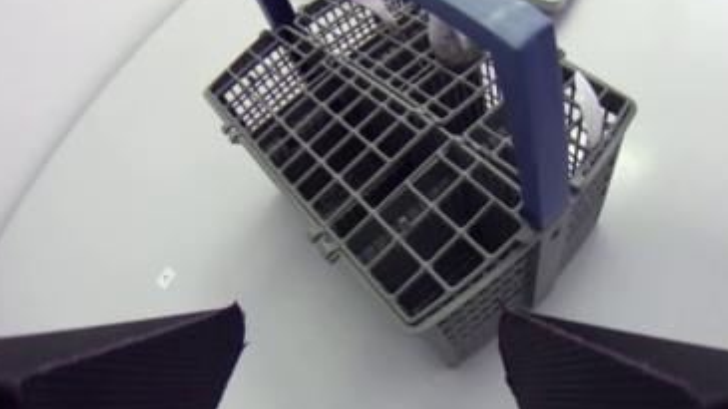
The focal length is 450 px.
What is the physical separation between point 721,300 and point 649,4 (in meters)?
0.30

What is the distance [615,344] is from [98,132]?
632mm

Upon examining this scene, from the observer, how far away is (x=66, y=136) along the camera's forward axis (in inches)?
22.92

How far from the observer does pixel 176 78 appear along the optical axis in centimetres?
52.8

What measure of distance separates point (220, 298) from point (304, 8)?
227 millimetres

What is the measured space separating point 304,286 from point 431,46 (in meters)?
0.19

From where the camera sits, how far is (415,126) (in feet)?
0.69

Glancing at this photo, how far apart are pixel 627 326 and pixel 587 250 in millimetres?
58

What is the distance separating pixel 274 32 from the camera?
28.1cm

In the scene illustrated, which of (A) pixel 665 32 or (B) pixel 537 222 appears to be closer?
(B) pixel 537 222

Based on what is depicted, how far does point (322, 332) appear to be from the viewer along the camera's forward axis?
0.997ft

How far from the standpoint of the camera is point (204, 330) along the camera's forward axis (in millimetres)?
87

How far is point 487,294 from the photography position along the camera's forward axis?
0.605 ft

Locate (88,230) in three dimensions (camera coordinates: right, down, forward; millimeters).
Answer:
(-311, 29, 443)

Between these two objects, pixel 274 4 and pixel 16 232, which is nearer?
pixel 274 4

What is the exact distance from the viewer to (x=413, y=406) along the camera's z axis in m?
0.26

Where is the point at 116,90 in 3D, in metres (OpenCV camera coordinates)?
(-0.361, -0.164, 0.573)

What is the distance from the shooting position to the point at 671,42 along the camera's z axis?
329 mm

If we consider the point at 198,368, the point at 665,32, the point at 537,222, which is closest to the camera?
the point at 198,368

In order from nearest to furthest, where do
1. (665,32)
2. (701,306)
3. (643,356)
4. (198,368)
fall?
(643,356), (198,368), (701,306), (665,32)

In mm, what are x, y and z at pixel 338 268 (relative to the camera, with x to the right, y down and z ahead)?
(-19, 46, 325)

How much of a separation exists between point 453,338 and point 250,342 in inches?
6.82

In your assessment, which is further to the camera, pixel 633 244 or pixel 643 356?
pixel 633 244
